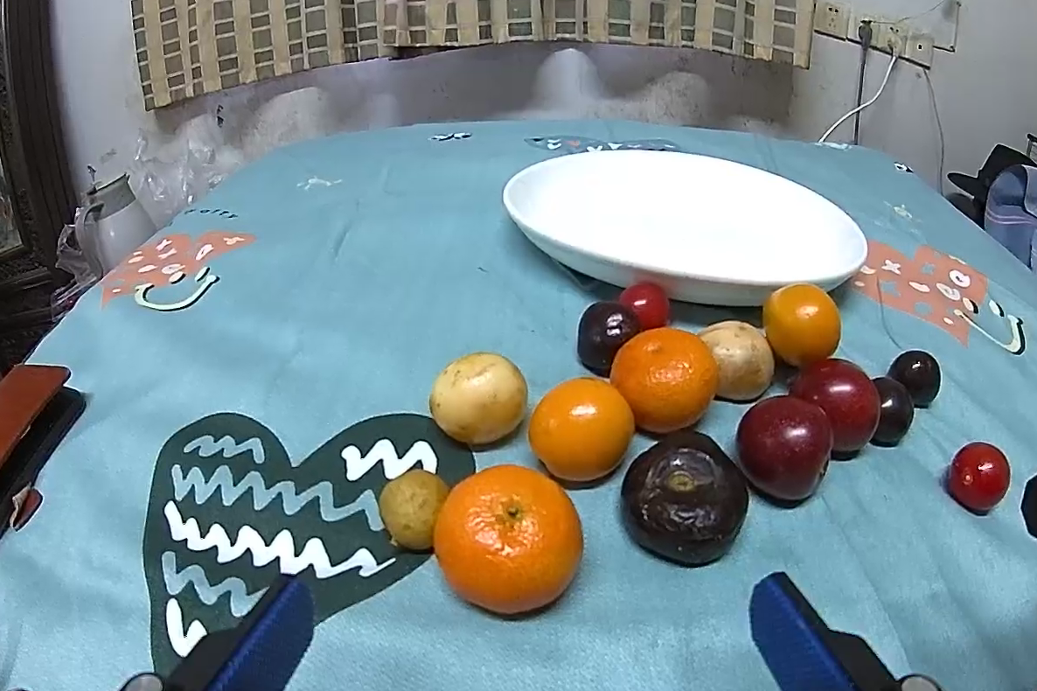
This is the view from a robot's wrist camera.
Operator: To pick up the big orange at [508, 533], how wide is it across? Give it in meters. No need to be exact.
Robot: 0.04 meters.
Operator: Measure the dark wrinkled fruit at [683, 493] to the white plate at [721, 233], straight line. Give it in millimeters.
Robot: 266 millimeters.
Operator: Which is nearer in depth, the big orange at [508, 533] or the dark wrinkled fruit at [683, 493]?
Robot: The big orange.
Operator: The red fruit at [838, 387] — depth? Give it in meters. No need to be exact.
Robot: 0.19 meters.
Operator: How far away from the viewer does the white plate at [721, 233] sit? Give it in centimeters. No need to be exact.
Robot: 36 centimeters.
